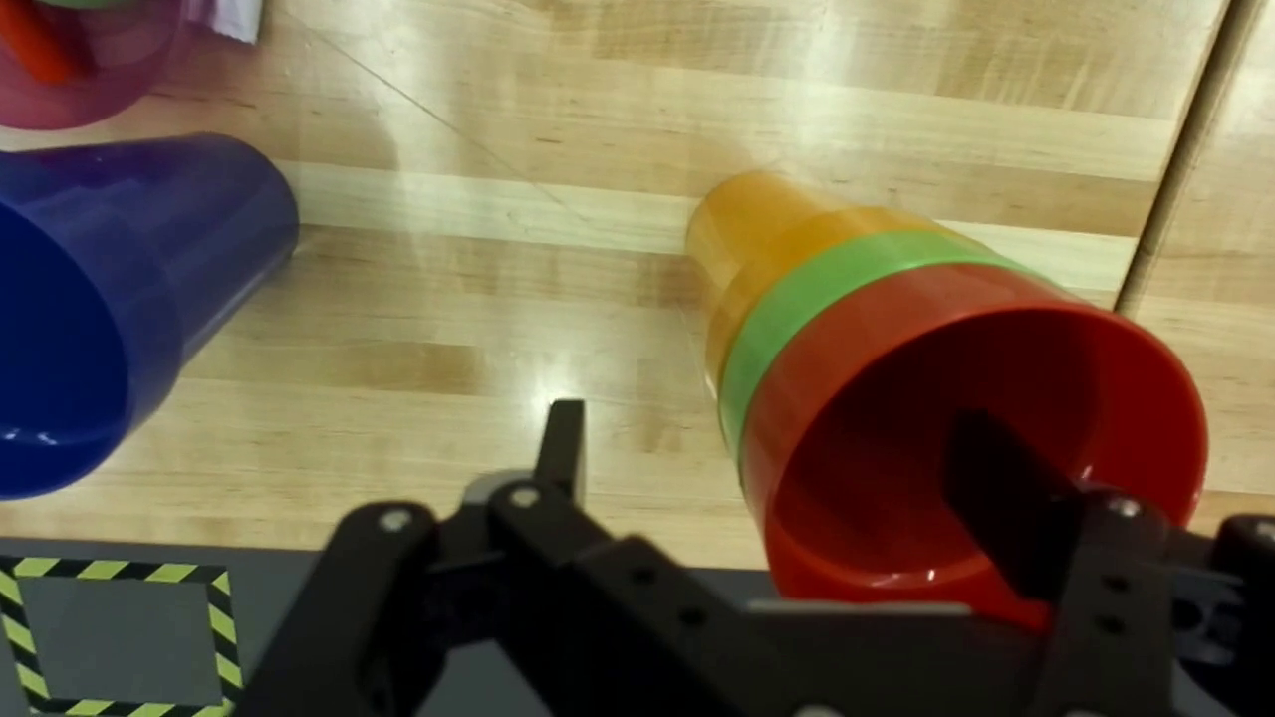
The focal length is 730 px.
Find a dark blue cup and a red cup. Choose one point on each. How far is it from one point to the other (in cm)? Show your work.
Dark blue cup: at (147, 225), depth ≈ 20.3 cm
Red cup: at (1073, 379), depth ≈ 17.0 cm
Gap across the image ≈ 24.1 cm
Depth gap = 20.3 − 17.0 = 3.3 cm
Distance = √(gap across the image² + depth gap²) = √(24.1² + 3.3²) = 24.3 cm
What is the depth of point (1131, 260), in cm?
34.9
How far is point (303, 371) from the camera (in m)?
0.339
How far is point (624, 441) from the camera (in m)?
0.362
